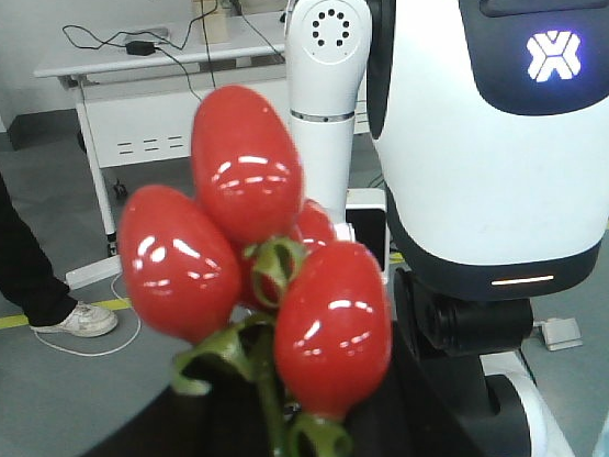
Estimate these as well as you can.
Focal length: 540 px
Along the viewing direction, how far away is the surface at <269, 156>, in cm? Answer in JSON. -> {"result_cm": 9.1}
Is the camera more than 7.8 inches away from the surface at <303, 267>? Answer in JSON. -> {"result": false}
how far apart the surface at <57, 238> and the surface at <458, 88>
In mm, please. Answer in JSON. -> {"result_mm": 2244}
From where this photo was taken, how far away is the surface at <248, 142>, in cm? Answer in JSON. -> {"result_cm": 9.1}
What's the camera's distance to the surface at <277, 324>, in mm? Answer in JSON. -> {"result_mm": 88}
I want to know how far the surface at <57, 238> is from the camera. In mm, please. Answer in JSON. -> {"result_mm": 2415}
